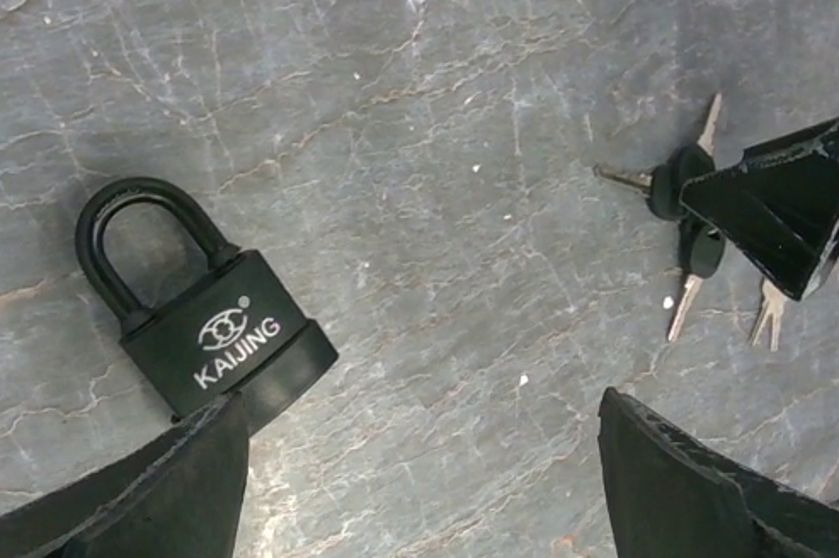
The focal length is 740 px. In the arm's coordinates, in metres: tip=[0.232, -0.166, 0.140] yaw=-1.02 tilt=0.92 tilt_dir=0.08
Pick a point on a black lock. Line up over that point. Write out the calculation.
Black lock: at (230, 341)
Going straight down, the gripper lands at: (260, 350)
Gap right in the picture ≈ -0.010 m
Gap up in the picture ≈ 0.004 m
Picture right, in the arm's axes = (cos(yaw), sin(yaw)) = (cos(-1.02), sin(-1.02)) = (0.523, -0.852)
Picture up, in the arm's axes = (-sin(yaw), cos(yaw)) = (0.852, 0.523)
Move = gap right × picture right + gap up × picture up = -0.010 × (0.523, -0.852) + 0.004 × (0.852, 0.523) = (-0.002, 0.011) m
Target = tip + move = (0.232, -0.166) + (-0.002, 0.011) = (0.230, -0.155) m
Distance to move = √((-0.002)² + 0.011²) = 0.011 m
Lined up before moving (within 0.02 m)? 0.011 < 0.02, so yes
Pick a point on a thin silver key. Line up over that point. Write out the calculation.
Thin silver key: at (771, 324)
Going straight down, the gripper lands at: (260, 350)
Gap right in the picture ≈ 0.313 m
Gap up in the picture ≈ -0.010 m, after correcting for the viewing angle (in raw pixels, the point is above the landing spot)
Picture right, in the arm's axes = (cos(yaw), sin(yaw)) = (cos(-1.02), sin(-1.02)) = (0.523, -0.852)
Picture up, in the arm's axes = (-sin(yaw), cos(yaw)) = (0.852, 0.523)
Move = gap right × picture right + gap up × picture up = 0.313 × (0.523, -0.852) + (-0.010) × (0.852, 0.523) = (0.155, -0.272) m
Target = tip + move = (0.232, -0.166) + (0.155, -0.272) = (0.387, -0.438) m
Distance to move = √(0.155² + (-0.272)²) = 0.313 m
Lined up before moving (within 0.02 m)? 0.313 ≥ 0.02, so no
